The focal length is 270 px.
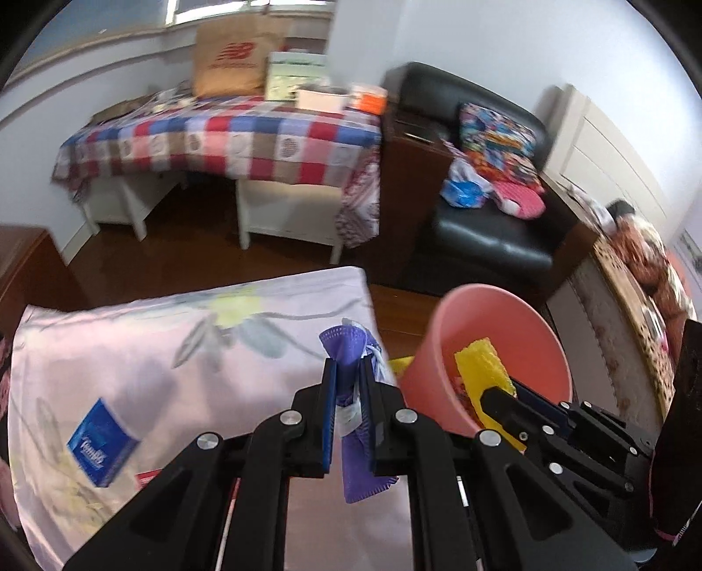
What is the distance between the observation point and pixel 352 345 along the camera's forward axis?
12.2cm

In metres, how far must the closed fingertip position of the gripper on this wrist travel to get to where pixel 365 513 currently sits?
0.16

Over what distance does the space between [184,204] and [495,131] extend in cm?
147.6

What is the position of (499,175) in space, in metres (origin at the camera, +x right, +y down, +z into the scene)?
(0.590, -0.482, 0.857)

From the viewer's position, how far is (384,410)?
85 mm

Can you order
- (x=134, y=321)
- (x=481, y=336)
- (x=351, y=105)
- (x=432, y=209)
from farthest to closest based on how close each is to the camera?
(x=351, y=105) → (x=432, y=209) → (x=481, y=336) → (x=134, y=321)

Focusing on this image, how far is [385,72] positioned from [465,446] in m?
1.35

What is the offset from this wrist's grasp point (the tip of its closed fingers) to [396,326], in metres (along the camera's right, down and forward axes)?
(0.167, 0.062, 0.808)

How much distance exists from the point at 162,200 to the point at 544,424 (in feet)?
5.18

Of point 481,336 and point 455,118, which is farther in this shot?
point 455,118

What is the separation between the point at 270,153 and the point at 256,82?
47.4 centimetres

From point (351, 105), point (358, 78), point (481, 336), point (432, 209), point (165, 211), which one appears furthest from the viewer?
point (165, 211)

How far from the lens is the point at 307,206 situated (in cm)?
86.3

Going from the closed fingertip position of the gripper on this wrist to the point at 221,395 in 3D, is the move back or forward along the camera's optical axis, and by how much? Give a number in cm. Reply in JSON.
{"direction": "forward", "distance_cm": 8.9}

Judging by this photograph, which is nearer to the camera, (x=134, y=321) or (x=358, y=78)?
(x=134, y=321)

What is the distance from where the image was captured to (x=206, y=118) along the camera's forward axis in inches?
22.66

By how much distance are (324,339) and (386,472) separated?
7.0 centimetres

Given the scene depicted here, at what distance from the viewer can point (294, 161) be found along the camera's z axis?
68.6 centimetres

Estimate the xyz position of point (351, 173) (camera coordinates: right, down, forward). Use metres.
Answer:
(0.008, -0.363, 0.726)

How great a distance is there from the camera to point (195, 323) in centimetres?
24.3

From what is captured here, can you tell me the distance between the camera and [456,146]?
0.94 m

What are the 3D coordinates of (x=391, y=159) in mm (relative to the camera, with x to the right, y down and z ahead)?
(111, -362, 631)

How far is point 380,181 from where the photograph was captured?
684 mm

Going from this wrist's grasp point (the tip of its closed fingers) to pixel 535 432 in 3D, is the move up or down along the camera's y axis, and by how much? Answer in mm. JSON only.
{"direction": "down", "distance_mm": 33}

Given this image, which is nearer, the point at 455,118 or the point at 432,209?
the point at 432,209

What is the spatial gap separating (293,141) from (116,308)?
2.013 feet

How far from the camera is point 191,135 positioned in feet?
1.94
